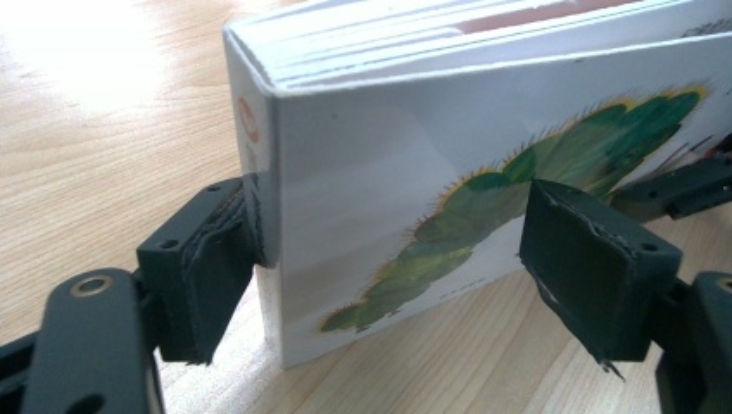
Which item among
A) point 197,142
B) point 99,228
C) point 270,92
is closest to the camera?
point 270,92

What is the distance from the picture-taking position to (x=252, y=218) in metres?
0.087

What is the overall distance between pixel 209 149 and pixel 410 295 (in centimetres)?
13.4

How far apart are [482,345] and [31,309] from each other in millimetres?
179

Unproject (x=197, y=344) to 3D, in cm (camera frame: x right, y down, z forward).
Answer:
(-3.4, 2.8, 7.5)

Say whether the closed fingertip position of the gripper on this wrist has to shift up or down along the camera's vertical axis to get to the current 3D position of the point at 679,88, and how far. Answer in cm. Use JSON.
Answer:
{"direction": "up", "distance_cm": 3.1}

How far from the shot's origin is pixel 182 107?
215mm

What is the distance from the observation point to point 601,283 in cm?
7.3

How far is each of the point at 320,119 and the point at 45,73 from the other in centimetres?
24.4

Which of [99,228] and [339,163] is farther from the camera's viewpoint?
[99,228]

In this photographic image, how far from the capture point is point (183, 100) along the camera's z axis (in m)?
0.219

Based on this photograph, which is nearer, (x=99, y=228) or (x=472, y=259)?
(x=472, y=259)

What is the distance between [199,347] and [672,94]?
0.476 feet

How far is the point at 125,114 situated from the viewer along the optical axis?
20.5 centimetres

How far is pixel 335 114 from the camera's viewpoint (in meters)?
0.057

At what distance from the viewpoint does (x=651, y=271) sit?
0.067m

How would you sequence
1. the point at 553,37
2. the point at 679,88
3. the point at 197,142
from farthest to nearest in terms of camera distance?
the point at 197,142 > the point at 679,88 > the point at 553,37

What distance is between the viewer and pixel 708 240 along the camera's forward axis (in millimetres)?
225

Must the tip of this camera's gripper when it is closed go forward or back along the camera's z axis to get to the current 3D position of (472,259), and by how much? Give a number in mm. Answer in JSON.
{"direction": "forward", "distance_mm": 32}

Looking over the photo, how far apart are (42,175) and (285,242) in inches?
6.66

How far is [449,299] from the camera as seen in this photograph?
172 millimetres

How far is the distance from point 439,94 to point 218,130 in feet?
0.577

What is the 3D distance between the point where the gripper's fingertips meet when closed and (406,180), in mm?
31

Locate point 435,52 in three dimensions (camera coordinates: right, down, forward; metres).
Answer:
(0.014, -0.031, 0.074)

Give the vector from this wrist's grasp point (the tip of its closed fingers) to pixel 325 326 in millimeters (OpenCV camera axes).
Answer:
(-17, 42, 8)

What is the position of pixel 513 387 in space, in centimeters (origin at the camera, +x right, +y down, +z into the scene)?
(6.1, 7.4, 15.4)

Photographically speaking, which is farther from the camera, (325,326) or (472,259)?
(472,259)
